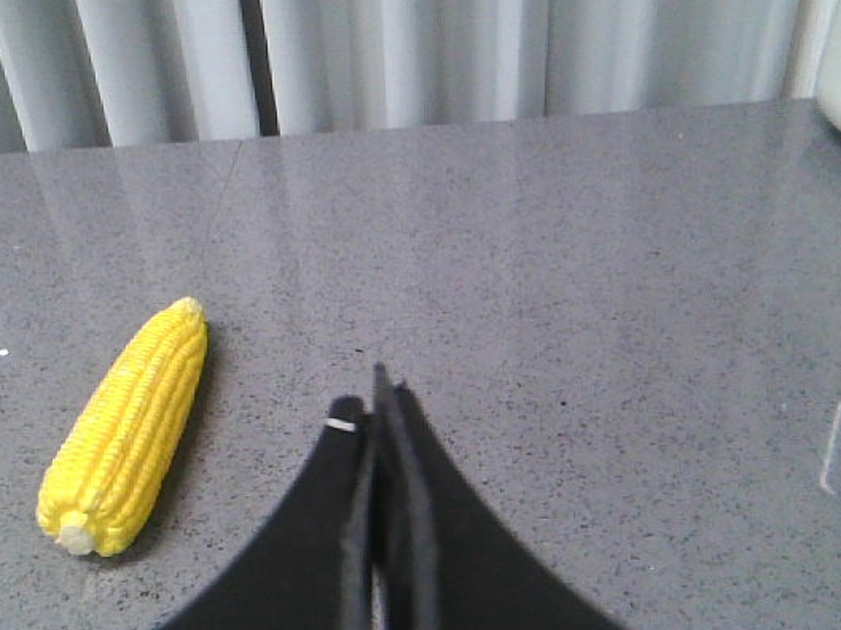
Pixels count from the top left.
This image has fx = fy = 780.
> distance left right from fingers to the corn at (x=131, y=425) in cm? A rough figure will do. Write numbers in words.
Twelve centimetres left
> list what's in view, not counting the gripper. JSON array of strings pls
["yellow toy corn cob", "grey speckled tabletop", "pale vertical folds or panels at the back", "white object cut off at the upper right edge", "pale object cut off at the right edge"]
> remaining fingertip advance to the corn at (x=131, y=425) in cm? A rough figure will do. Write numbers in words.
Twenty-two centimetres
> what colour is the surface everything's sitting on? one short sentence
The surface is speckled grey.
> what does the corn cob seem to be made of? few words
Looks like knitted or crocheted yarn
